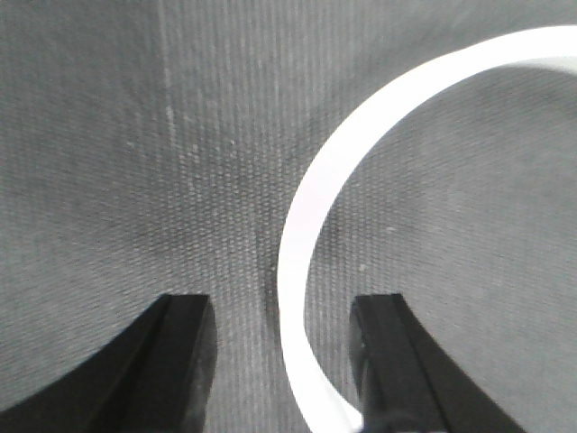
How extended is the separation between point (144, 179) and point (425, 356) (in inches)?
3.88

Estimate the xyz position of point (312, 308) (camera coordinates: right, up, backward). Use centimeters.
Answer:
(1.1, -3.8, -15.1)

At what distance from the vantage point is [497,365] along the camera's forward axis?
16.0cm

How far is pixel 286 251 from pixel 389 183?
4.2cm

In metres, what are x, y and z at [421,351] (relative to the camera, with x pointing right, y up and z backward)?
(0.026, -0.029, -0.083)

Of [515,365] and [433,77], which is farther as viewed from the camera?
[515,365]

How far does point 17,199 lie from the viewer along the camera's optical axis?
141 mm

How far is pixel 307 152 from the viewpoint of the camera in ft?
0.468

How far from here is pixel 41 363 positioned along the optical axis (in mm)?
141

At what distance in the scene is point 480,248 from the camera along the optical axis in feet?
0.498

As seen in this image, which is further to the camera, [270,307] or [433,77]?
[270,307]

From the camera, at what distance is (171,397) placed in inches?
2.80

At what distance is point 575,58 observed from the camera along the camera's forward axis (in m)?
0.133

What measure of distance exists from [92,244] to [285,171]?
6.7 cm

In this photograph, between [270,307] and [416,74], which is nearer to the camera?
[416,74]

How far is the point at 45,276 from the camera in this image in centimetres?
14.7

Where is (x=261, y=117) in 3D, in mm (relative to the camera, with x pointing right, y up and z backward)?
(-5, 25, -140)

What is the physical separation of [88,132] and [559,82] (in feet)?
0.484

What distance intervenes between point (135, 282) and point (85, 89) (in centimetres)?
6.3

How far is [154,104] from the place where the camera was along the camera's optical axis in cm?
13.8

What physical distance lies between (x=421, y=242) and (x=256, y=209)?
0.183 ft
